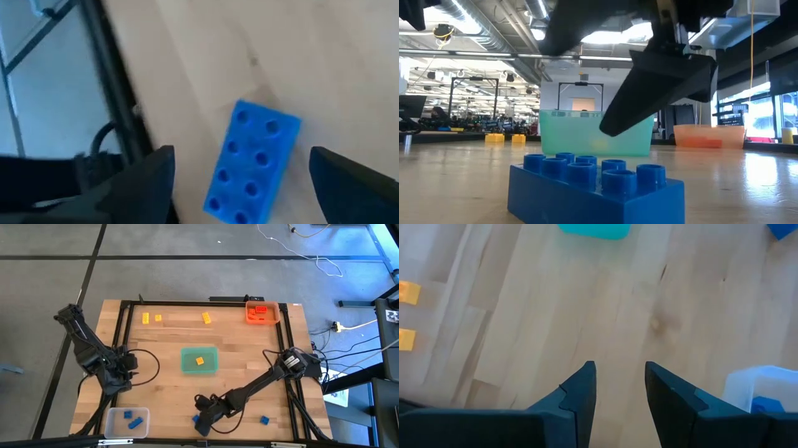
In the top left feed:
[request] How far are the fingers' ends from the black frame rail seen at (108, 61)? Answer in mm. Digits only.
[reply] 162
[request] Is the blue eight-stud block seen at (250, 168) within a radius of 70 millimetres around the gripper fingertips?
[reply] yes
